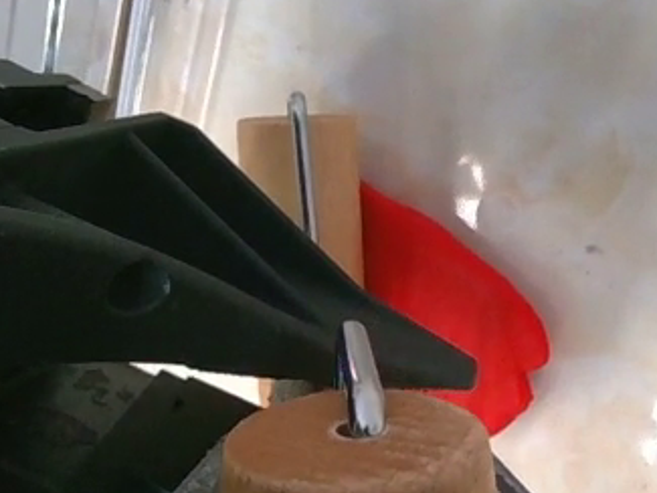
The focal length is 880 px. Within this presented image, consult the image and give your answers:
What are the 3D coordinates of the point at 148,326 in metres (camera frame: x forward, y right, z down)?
(0.123, -0.025, 0.011)

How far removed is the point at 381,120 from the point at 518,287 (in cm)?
5.9

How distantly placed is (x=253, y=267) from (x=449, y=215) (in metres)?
0.091

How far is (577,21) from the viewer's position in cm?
20.1

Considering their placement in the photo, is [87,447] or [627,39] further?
[627,39]

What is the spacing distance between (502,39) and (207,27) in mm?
99

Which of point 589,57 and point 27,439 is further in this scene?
point 589,57

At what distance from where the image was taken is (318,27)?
247 millimetres

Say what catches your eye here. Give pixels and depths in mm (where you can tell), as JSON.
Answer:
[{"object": "dough", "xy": [461, 322]}, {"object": "roller handle", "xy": [352, 489], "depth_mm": 84}]

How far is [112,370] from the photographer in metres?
0.176

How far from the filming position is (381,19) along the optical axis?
233 millimetres

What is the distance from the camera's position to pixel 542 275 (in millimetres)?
219

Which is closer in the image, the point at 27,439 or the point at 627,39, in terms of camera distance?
the point at 27,439

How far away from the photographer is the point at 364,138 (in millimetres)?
244

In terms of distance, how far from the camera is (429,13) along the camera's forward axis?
224 millimetres

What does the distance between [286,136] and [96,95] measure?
4.8 cm

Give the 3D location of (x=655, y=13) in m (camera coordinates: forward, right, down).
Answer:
(0.190, 0.071, -0.050)

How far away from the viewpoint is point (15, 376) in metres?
0.162
